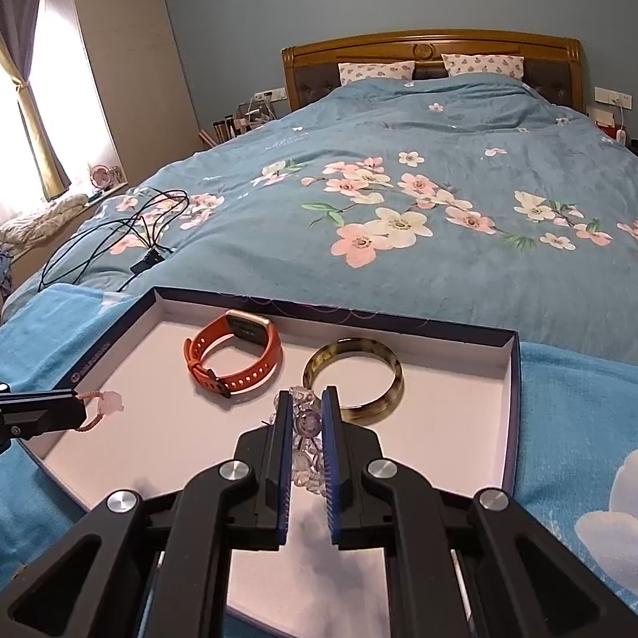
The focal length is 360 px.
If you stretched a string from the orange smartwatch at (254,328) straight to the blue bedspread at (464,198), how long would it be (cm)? About 53.4 cm.
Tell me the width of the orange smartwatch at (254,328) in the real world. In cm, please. About 6.6 cm.
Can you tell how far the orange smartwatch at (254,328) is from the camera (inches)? About 10.0 in.
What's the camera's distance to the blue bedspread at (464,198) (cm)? About 60.6 cm.
